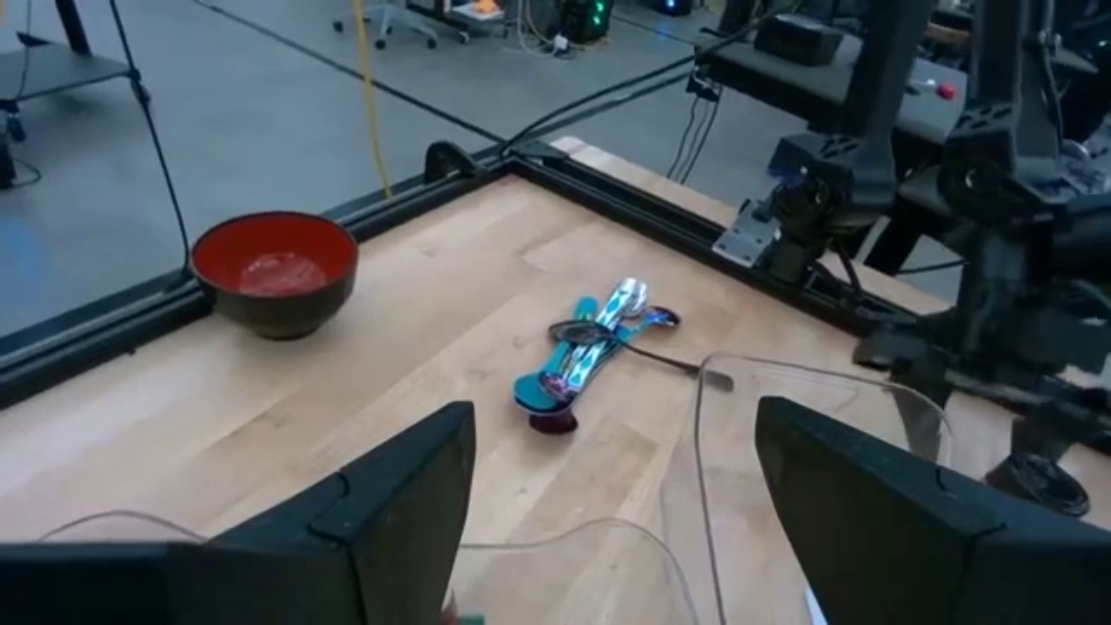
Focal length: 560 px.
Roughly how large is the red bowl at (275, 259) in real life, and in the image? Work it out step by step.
True size ≈ 10.9 cm
Opposite edges: (195, 276), (354, 276)
Size in the image = 354 - 195 = 159 px
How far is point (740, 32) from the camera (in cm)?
93.7
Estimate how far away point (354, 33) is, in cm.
362.4
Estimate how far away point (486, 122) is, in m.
2.97
